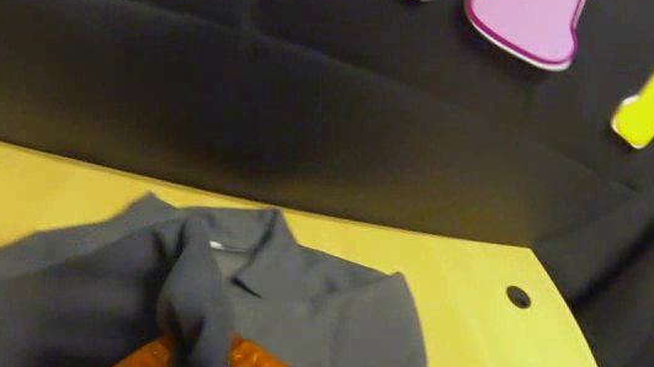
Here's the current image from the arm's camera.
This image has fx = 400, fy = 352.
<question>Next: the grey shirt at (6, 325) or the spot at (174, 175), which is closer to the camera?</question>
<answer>grey shirt at (6, 325)</answer>
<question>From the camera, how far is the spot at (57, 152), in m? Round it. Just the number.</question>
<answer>0.39</answer>
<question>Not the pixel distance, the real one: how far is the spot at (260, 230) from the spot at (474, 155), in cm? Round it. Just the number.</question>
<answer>26</answer>
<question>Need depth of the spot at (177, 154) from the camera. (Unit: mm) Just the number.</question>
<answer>402</answer>
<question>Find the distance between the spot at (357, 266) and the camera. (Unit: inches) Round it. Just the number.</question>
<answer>17</answer>
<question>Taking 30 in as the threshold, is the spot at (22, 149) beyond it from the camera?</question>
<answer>nope</answer>
